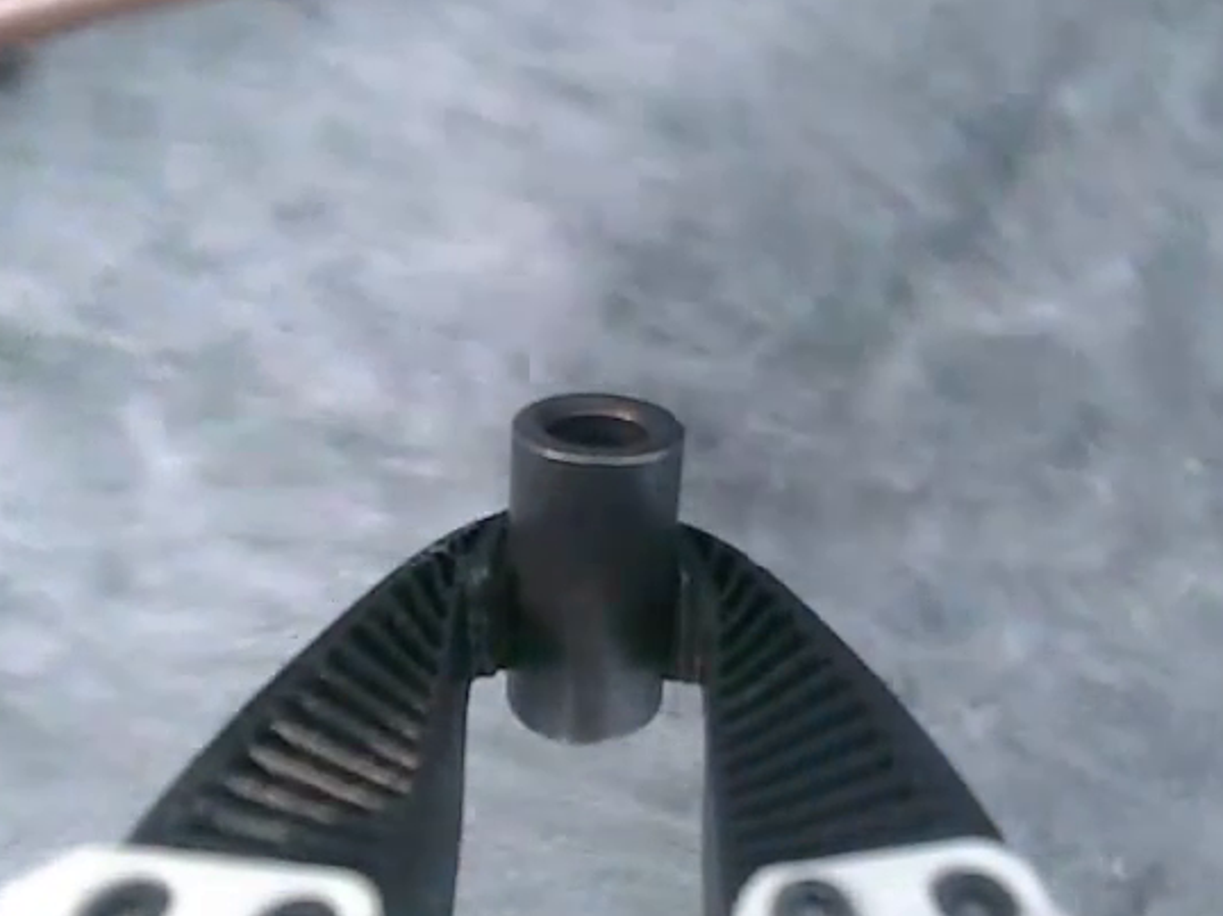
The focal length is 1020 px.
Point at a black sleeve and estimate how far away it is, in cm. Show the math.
Pixel: (596, 487)
Edge pixels: (587, 742), (598, 395)
Size in the image = √((598 - 587)² + (742 - 395)²) = 347 px
True size ≈ 3.9 cm
Depth = focal length · true size / size in the image = 1020 · 3.9 / 347 = 11.5 cm
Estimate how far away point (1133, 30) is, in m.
0.121
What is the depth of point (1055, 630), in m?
0.143
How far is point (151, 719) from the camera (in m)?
0.148
